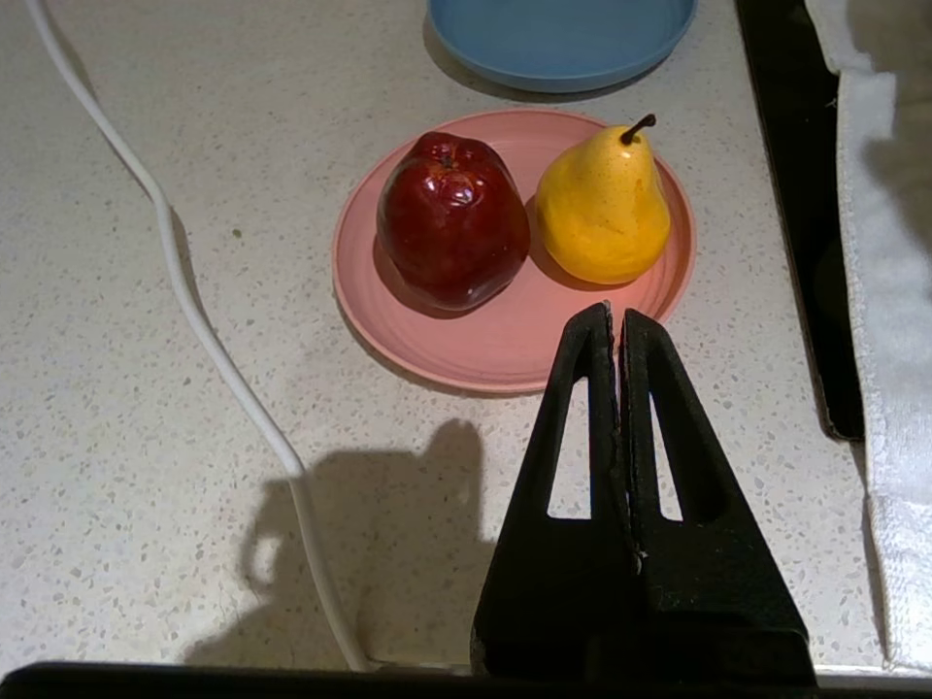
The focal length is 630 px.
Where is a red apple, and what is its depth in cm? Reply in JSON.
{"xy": [451, 216], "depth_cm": 28.1}
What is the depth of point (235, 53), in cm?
46.5
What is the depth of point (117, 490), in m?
0.30
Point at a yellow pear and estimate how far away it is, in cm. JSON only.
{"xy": [603, 212], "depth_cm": 31.4}
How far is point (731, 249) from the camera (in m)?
0.35
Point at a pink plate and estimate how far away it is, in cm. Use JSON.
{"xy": [482, 350], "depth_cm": 33.0}
